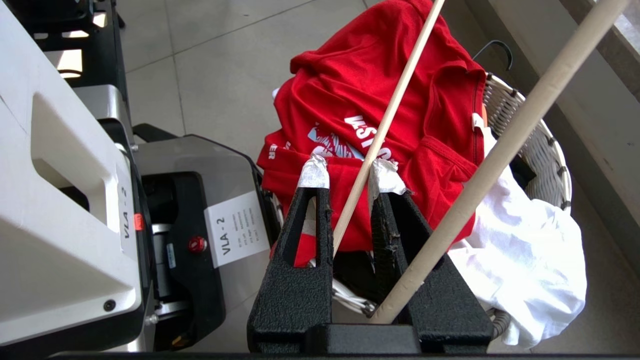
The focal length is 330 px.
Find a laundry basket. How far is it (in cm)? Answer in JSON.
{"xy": [541, 151], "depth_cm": 40.9}
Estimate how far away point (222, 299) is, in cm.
50.2
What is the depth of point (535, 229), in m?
0.345
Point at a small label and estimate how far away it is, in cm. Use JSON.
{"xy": [170, 245], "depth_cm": 55.5}
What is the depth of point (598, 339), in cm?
60.3
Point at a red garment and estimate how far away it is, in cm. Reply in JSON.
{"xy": [332, 100], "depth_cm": 41.9}
